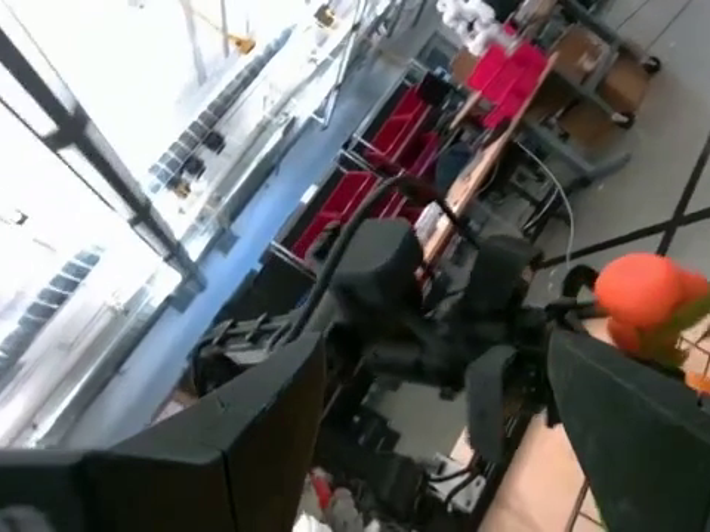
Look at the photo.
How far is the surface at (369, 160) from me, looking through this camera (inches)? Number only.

196.5

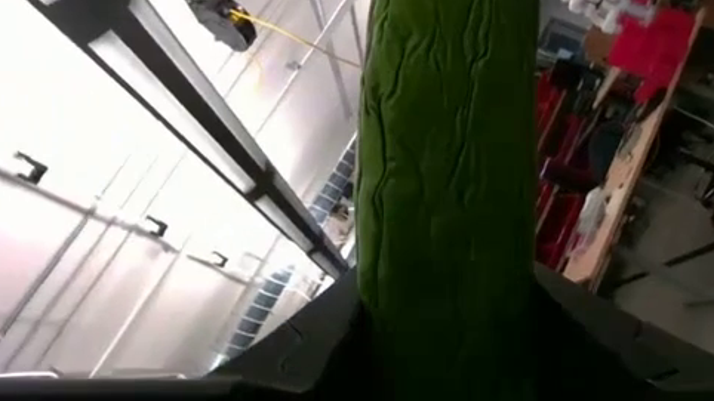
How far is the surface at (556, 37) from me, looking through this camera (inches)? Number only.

201.1

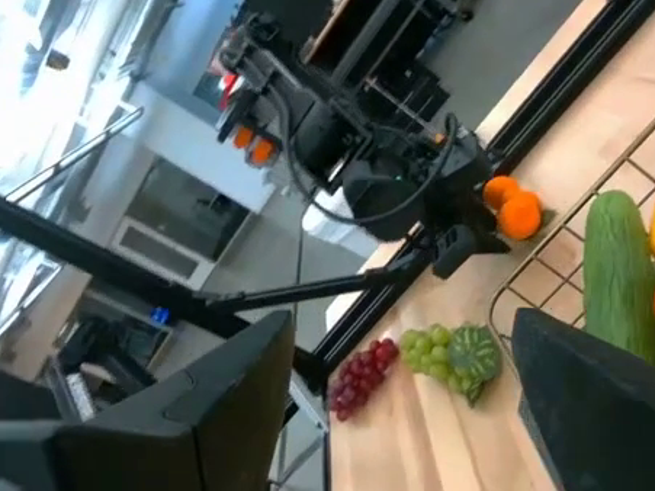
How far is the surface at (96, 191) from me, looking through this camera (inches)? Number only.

202.4

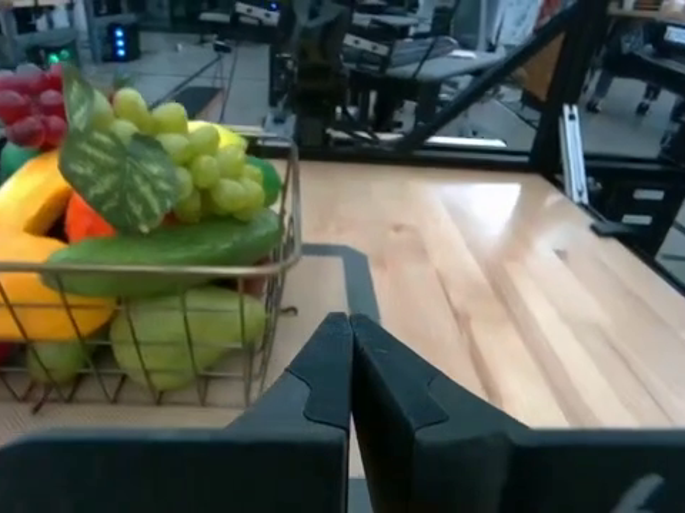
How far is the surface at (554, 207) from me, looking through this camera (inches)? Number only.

24.6

